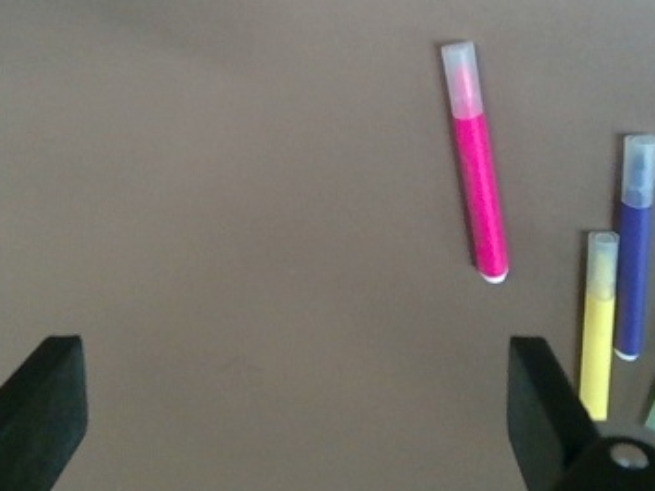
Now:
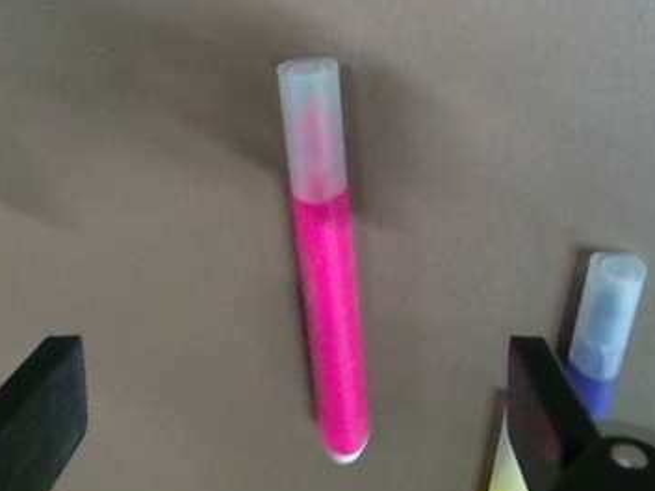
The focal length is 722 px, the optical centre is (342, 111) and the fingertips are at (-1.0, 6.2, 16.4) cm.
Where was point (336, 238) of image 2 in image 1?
[480, 138]
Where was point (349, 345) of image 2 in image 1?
[492, 204]
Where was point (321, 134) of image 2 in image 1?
[467, 82]
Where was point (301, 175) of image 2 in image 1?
[458, 105]
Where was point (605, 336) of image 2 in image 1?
[640, 181]
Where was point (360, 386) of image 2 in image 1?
[501, 231]
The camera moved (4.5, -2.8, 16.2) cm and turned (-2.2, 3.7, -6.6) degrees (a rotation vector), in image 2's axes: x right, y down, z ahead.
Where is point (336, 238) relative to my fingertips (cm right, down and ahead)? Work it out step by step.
Match in image 1: (480, 138)
Lens distortion: small
Without the rotation = (480, 138) rotated by (2.2, -3.7, 6.6) degrees = (430, 123)
Disparity in y = 123 - 238 = -115 px
Pixels from centre = 123 - 111 = 12 px
Depth = (focal length * move down - pixels from centre * move ahead) / disparity = (722 * (-2.8) - 12 * 16.2) / (-115) = (-2021.6 - 194.4) / (-115) = -2216 / (-115) = 19.3 cm
Right of the camera = (x - centre x) * depth / focal length = (336 - 342) * 19.3 / 722 = -0.2 cm
Down from the camera = (y - centre y) * depth / focal length = (238 - 111) * 19.3 / 722 = 3.4 cm
Offset = (right, down, depth) - fingertips = (-0.2, 3.4, 19.3) - (-1.0, 6.2, 16.4) = (0.8, -2.8, 2.9) cm
Between the fingers? no
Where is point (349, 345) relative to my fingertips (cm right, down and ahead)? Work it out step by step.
Match in image 1: (492, 204)
Lens distortion: small
Without the rotation = (492, 204) rotated by (2.2, -3.7, 6.6) degrees = (434, 189)
Disparity in y = 189 - 345 = -156 px
Pixels from centre = 189 - 111 = 78 px
Depth = (focal length * move down - pixels from centre * move ahead) / disparity = (722 * (-2.8) - 78 * 16.2) / (-156) = (-2021.6 - 1263.6) / (-156) = -3285.2 / (-156) = 21.1 cm
Right of the camera = (x - centre x) * depth / focal length = (349 - 342) * 21.1 / 722 = 0.2 cm
Down from the camera = (y - centre y) * depth / focal length = (345 - 111) * 21.1 / 722 = 6.8 cm
Offset = (right, down, depth) - fingertips = (0.2, 6.8, 21.1) - (-1.0, 6.2, 16.4) = (1.2, 0.6, 4.7) cm
Between the fingers? no
